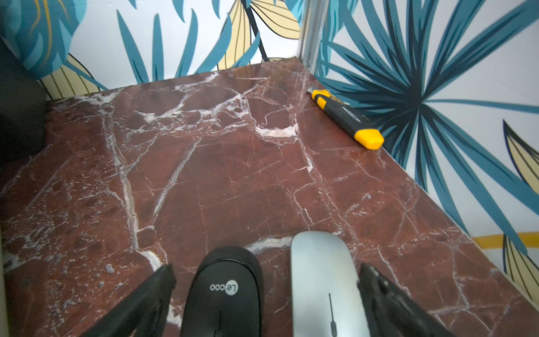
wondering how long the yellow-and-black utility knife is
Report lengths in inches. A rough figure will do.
Roughly 5 in

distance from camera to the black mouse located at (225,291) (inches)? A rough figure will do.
Roughly 6 in

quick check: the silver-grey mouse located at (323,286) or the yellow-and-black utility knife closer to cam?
The silver-grey mouse

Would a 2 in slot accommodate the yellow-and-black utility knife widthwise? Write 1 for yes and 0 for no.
1

